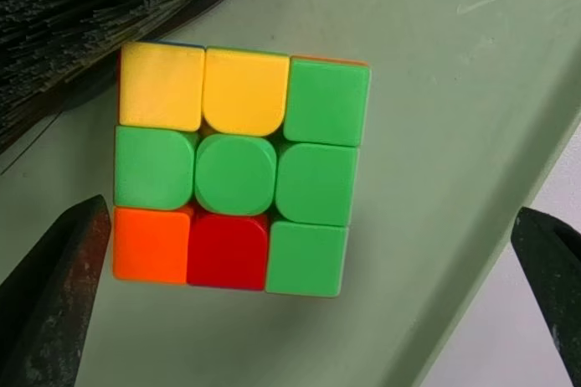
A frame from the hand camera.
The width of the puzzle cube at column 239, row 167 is 54 millimetres.
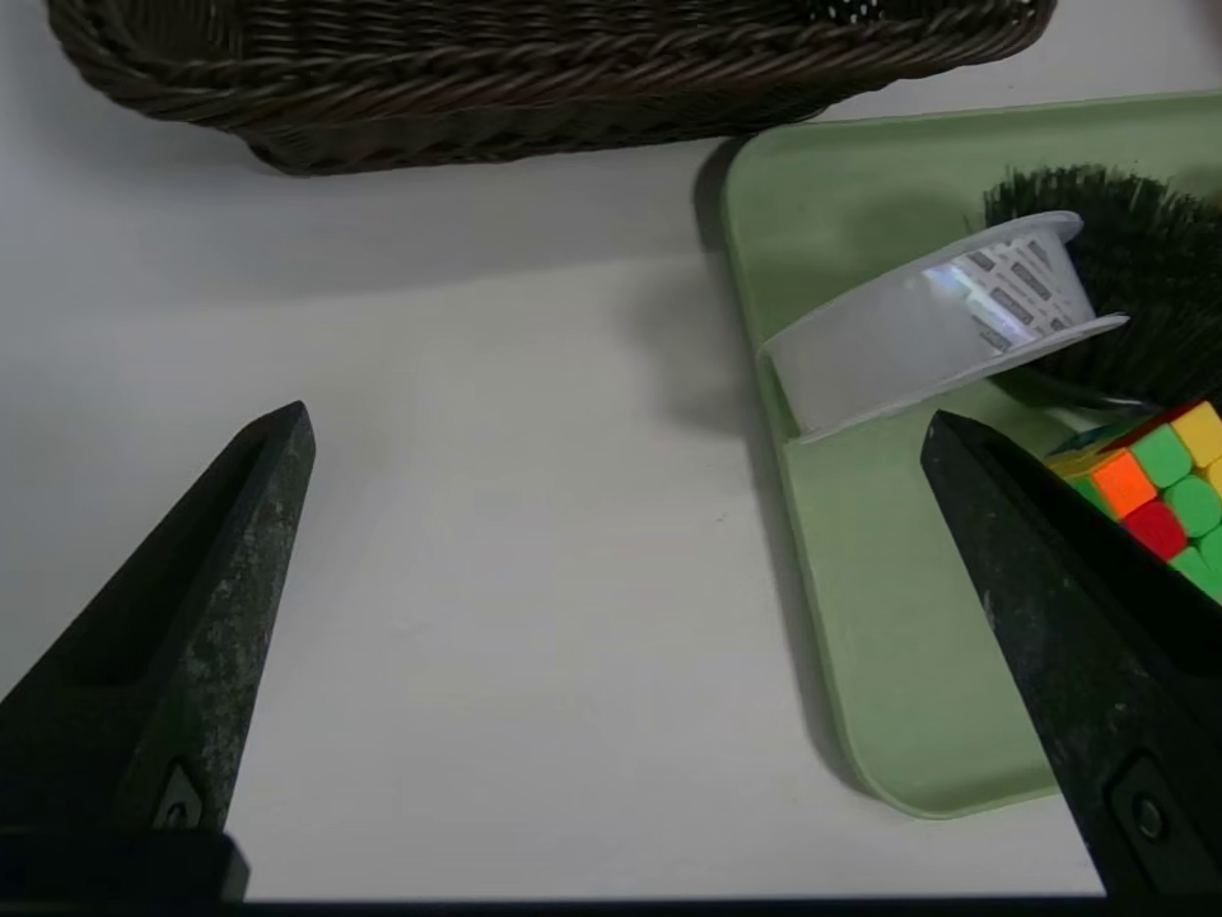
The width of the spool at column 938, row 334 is 37 millimetres.
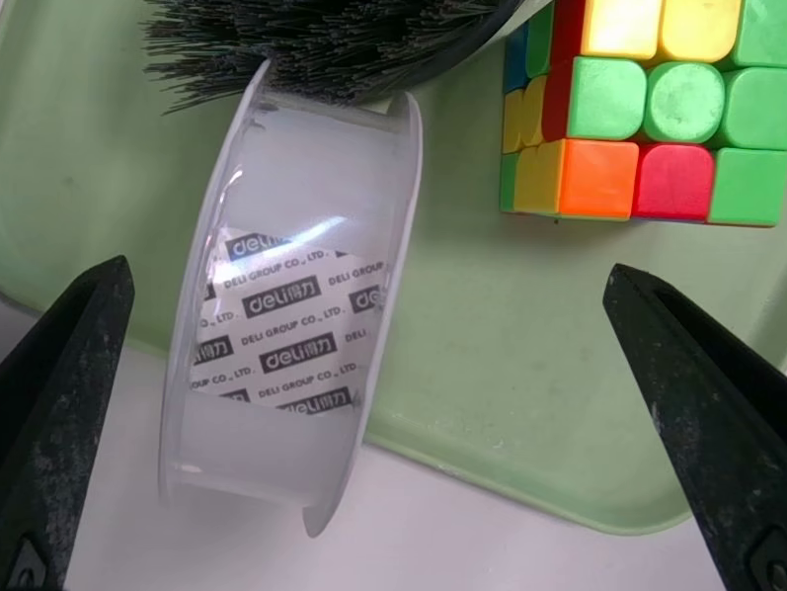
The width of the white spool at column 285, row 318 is 36 millimetres.
